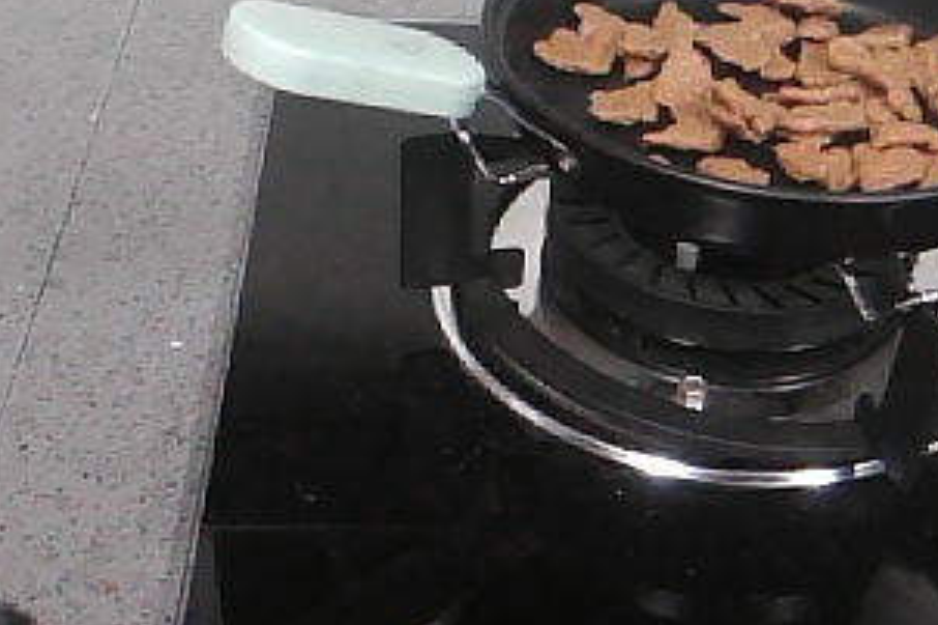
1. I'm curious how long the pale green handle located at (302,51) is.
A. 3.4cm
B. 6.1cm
B
